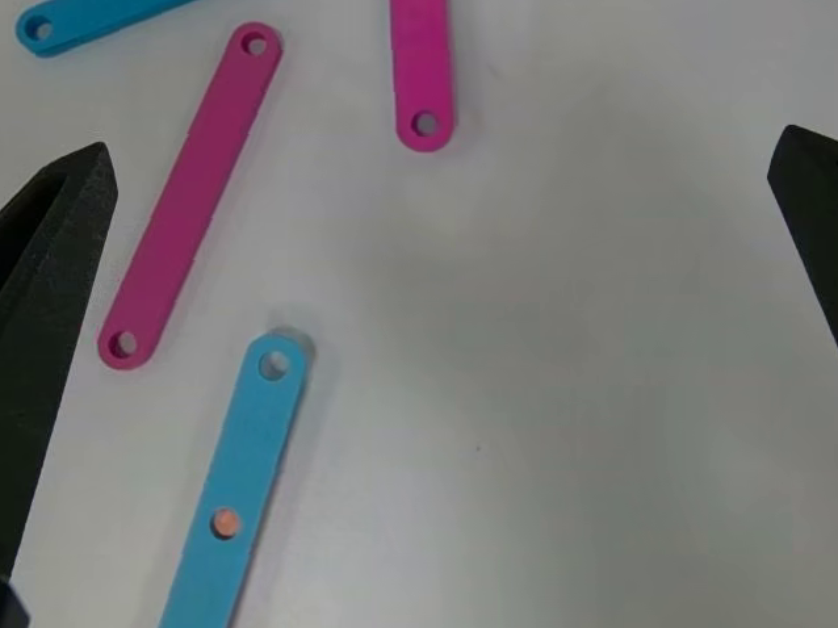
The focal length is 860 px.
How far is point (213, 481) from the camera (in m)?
0.266
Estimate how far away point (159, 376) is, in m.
0.285
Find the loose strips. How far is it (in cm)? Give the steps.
Location: (195, 192)
Edge pixels: (115, 368), (264, 26)
Span in the image = √((264 - 115)² + (368 - 26)²) = 373 px
Physical span ≈ 12.8 cm
Distance = focal length × physical span / span in the image = 860 × 12.8 / 373 = 29.5 cm
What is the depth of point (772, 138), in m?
0.298
